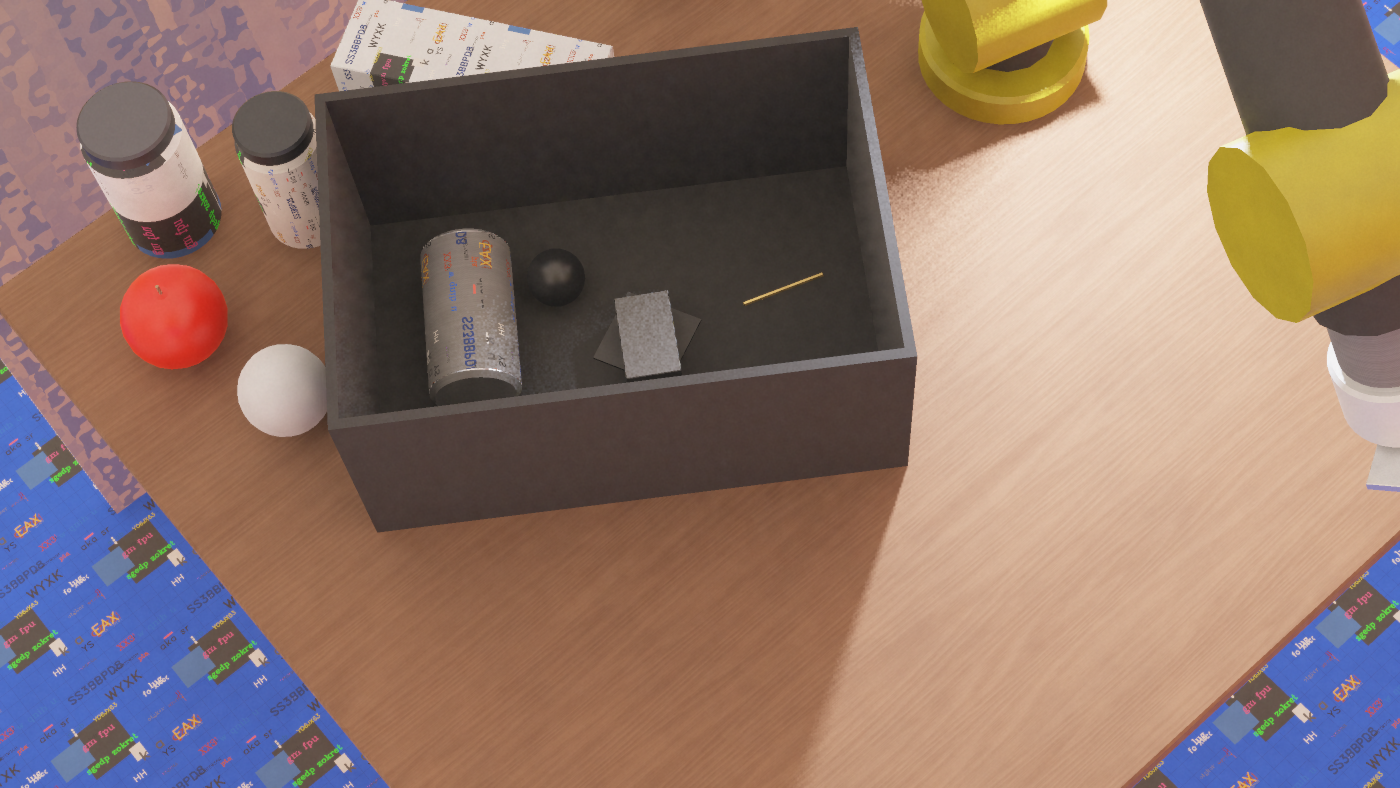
> I'd like the distance from the camera to the jar located at [281, 164]. Measure in cm. Answer in JSON.
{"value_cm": 153}
> distance camera the block located at [647, 336]
Measure in cm. Answer in JSON.
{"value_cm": 154}
> What is the distance between point [133, 190] and the ball located at [283, 390], measured point to point, in cm? Answer in JSON.
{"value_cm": 19}
> Straight-line distance, point [422, 395] to point [518, 102], in cm? Answer in JSON.
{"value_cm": 23}
> In the actual world, point [35, 491] is how far from the block located at [647, 336], in cm? Answer in JSON.
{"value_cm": 125}
> I want to know how far the jar located at [281, 164] is from point [670, 168]. Measure in cm. Answer in JSON.
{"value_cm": 29}
> which one closer to camera, point [35, 491] or point [133, 190]? Answer in JSON.
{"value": "point [133, 190]"}
